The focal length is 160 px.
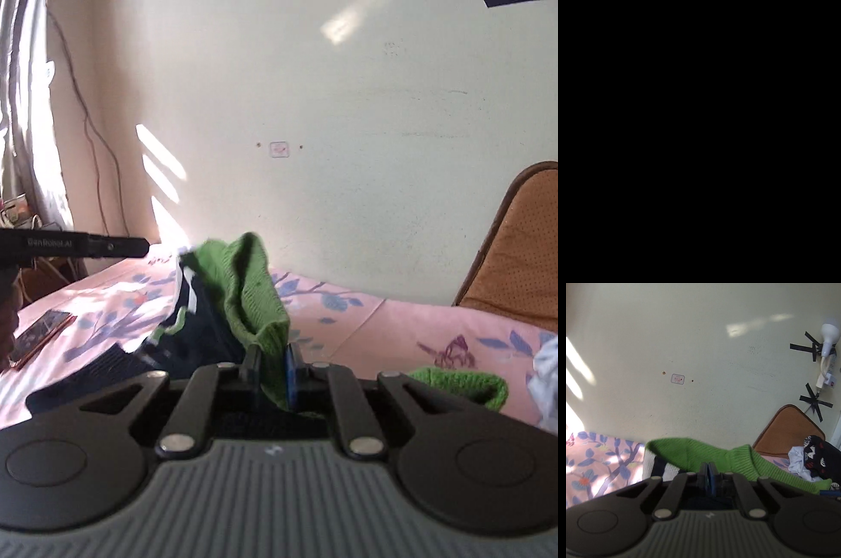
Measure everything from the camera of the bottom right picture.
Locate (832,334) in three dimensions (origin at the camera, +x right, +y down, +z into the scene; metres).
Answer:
(0.420, -0.295, 0.339)

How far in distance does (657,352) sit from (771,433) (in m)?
0.427

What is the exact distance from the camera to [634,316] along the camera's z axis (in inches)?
12.72

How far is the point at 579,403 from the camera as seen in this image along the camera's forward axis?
1.208 ft

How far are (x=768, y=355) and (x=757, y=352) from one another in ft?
0.130

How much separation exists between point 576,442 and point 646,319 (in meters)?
0.398

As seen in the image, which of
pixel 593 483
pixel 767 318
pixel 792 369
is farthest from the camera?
pixel 792 369

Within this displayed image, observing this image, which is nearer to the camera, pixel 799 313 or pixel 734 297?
pixel 734 297

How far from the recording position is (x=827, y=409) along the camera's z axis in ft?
1.755

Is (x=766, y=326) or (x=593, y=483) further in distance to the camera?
(x=766, y=326)

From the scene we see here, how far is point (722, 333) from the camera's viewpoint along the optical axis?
381 millimetres

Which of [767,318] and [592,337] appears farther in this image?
[767,318]

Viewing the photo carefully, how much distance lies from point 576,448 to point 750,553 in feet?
1.606

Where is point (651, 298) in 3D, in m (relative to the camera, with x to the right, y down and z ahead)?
(-0.139, -0.320, 0.313)

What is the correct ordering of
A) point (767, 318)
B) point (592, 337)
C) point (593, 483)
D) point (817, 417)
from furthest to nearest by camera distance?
point (817, 417), point (767, 318), point (592, 337), point (593, 483)

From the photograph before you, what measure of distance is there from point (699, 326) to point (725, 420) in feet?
0.911

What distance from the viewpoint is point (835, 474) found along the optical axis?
0.334 m

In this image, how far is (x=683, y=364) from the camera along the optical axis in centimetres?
39.5

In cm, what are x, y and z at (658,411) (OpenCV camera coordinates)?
(-12.4, -2.4, 42.7)

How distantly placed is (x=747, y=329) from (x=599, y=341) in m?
0.409

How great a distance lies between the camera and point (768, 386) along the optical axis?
0.454m

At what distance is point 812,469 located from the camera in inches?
14.97

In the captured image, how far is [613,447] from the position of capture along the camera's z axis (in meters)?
0.402
